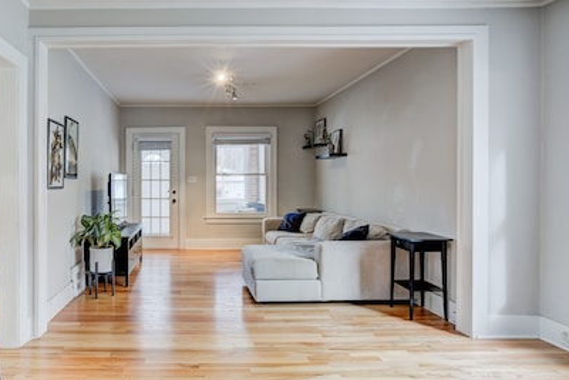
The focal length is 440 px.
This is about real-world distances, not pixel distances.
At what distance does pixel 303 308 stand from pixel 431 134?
2037 millimetres

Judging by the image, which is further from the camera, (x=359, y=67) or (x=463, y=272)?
(x=359, y=67)

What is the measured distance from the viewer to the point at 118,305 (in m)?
4.12

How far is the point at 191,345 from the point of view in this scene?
3.20 meters

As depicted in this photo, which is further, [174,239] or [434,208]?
[174,239]

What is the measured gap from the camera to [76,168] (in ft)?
14.3

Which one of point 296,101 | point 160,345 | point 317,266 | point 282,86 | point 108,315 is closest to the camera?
point 160,345

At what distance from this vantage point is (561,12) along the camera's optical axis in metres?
3.35

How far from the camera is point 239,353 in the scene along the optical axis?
10.2ft

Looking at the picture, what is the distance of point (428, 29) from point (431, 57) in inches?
30.4

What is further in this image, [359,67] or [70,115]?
[359,67]

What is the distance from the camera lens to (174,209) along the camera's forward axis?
7763 millimetres

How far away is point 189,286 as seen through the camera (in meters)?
4.94

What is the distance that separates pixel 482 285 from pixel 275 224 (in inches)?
158

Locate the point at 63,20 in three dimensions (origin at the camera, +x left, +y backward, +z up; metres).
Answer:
(1.70, -3.13, 1.30)

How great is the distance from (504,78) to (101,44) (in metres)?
3.11

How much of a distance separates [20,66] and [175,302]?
2.56 metres

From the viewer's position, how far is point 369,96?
5.57m

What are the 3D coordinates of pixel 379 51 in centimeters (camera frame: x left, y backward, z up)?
(-95, -462, 143)

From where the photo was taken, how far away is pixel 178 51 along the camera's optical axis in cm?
431

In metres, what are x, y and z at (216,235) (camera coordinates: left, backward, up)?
(1.26, -7.87, -0.83)

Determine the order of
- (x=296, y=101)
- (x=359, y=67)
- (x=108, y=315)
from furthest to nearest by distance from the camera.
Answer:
(x=296, y=101) → (x=359, y=67) → (x=108, y=315)

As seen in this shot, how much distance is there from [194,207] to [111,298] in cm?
355
